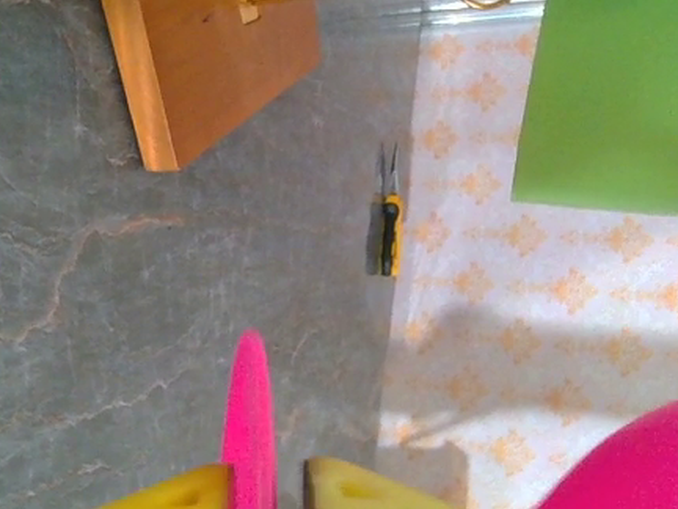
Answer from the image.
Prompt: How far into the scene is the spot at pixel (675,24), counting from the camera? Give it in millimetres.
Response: 181 mm

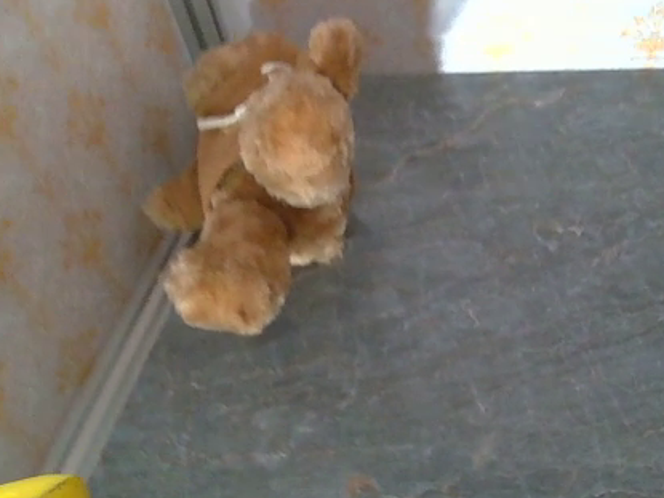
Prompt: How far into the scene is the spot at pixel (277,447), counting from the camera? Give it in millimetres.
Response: 386 mm

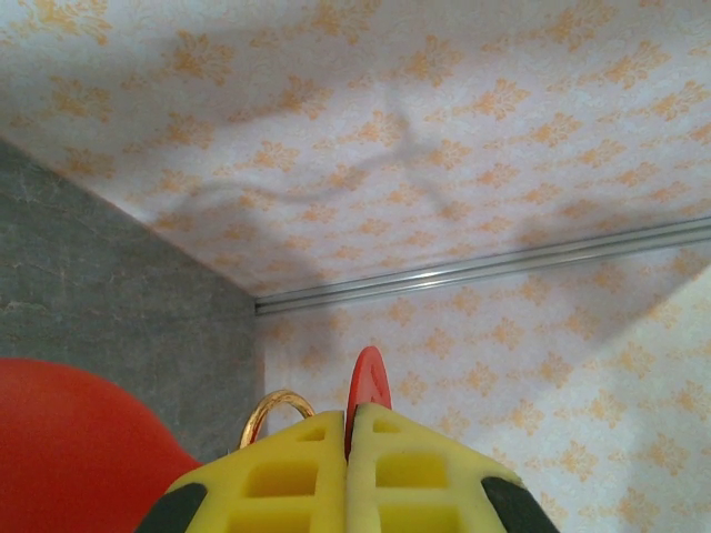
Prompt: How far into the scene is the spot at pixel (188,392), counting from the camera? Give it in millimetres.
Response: 616 mm

